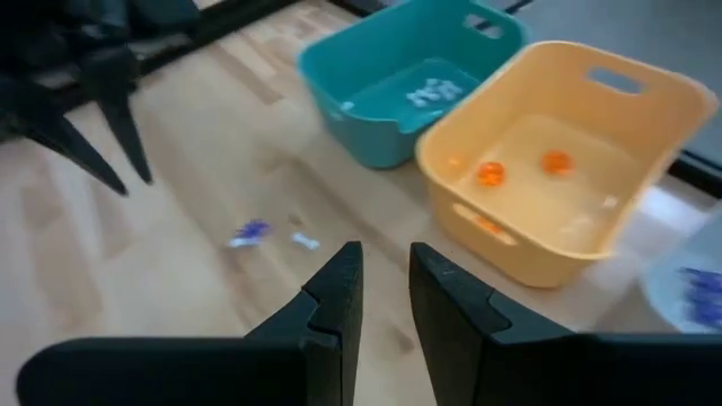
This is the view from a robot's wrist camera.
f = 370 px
forward gap from fingertips along the gripper's pointing direction to the orange bin located at x=582, y=117	25.9 centimeters
remaining stroke from the fingertips to the teal bin located at x=392, y=71	37.3 centimeters
end effector aim correction toward the orange bin located at x=582, y=117	Right: 20.4 centimeters; up: 0.8 centimeters
wrist-cam vertical offset from the gripper's centerline to the teal bin located at x=392, y=71	Up: 4.7 centimeters
